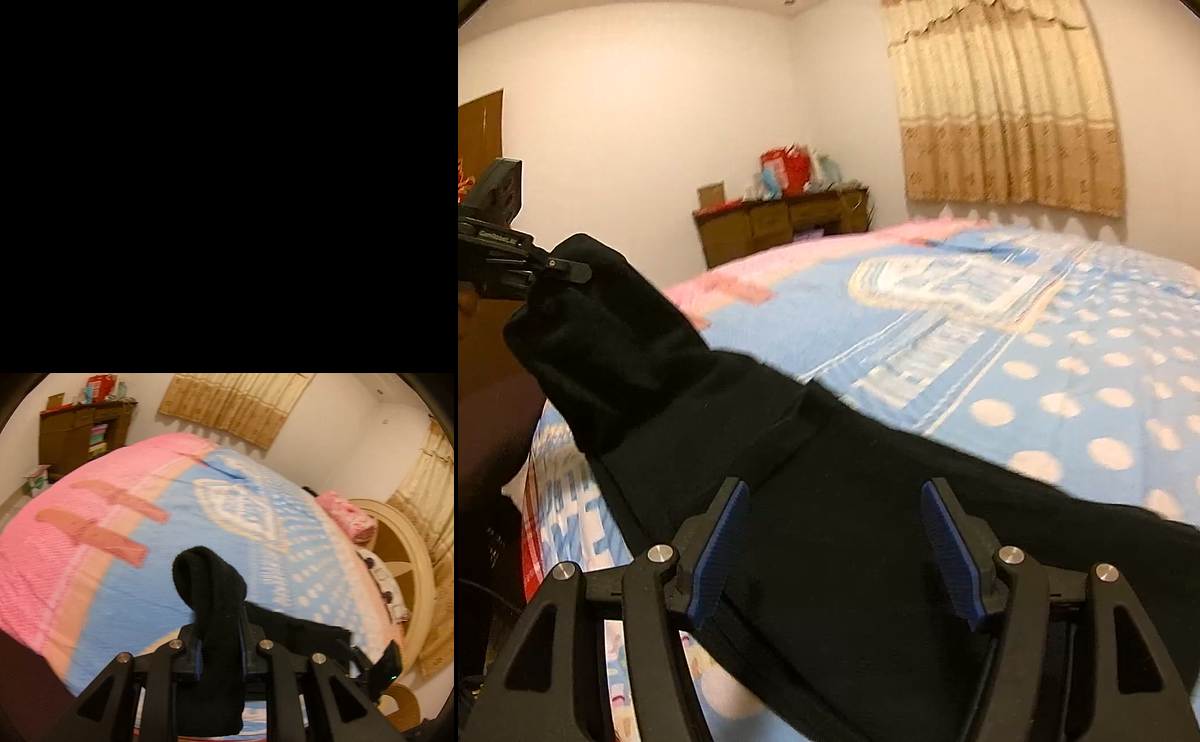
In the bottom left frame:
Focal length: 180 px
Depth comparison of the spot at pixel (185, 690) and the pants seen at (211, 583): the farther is the pants seen at (211, 583).
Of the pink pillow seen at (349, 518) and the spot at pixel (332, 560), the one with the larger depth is the pink pillow seen at (349, 518).
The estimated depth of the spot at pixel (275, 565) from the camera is 42.2 cm.
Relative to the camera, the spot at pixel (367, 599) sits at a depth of 58.7 cm.
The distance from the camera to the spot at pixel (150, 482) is 38.4 cm.
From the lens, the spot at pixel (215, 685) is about 8.1 cm away.
